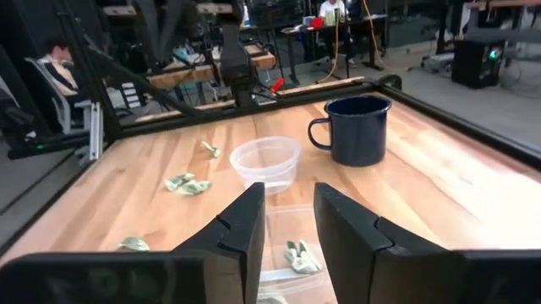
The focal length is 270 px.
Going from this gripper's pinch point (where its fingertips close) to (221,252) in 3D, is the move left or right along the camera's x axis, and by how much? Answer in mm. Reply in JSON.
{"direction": "left", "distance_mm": 20}

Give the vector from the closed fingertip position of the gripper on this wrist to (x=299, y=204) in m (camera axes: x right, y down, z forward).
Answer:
(0.031, 0.053, 0.266)

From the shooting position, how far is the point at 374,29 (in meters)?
3.749

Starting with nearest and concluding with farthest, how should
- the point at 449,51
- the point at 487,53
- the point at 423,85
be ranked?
the point at 487,53, the point at 423,85, the point at 449,51

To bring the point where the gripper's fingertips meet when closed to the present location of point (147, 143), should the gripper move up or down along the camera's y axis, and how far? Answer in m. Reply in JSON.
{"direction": "up", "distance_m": 0.039}

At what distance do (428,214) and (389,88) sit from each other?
0.493 m

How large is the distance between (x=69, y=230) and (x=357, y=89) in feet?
2.356

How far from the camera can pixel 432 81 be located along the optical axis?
10.655 feet

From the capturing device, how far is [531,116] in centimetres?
212.3

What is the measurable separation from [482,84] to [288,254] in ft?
11.293

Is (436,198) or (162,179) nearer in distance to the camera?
(436,198)

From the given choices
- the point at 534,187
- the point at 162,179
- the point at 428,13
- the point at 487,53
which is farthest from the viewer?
the point at 428,13

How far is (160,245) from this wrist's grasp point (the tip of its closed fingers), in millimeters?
296

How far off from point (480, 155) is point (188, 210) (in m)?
0.443

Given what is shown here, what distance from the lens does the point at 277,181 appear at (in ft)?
1.293

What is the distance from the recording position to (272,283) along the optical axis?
0.270 m

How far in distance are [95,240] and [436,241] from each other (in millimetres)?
423

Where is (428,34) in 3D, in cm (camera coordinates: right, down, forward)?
(248.0, -184.3, 425.3)

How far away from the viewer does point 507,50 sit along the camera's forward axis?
110.79 inches

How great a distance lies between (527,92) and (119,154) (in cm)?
337.7

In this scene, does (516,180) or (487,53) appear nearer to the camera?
(516,180)

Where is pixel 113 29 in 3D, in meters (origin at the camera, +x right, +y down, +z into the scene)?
(-0.217, -0.170, 0.379)

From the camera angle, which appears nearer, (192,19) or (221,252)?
(221,252)

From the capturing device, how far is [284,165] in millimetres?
378

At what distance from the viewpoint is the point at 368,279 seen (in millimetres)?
64

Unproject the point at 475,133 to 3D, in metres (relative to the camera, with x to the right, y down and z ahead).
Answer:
(0.348, -0.031, 0.459)

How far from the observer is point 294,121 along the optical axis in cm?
66.1
